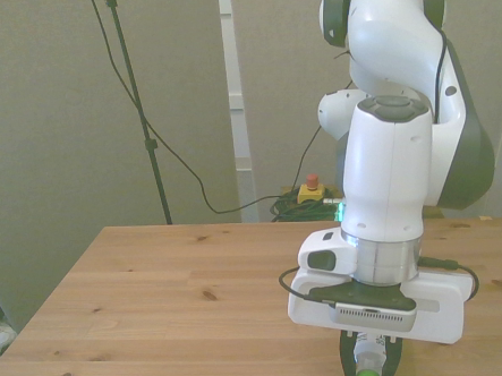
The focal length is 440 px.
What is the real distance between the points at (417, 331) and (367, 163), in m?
0.20
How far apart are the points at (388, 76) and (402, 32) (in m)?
0.06
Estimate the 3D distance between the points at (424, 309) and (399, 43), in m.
0.35
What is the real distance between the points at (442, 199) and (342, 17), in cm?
40.0
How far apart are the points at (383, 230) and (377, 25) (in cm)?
31.5
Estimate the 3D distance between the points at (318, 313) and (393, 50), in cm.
36.2
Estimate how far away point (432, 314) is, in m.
0.49
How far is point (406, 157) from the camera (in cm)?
40.9
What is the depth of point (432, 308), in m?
0.49
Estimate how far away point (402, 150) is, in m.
0.41
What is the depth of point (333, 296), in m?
0.51
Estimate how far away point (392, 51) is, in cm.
59.2
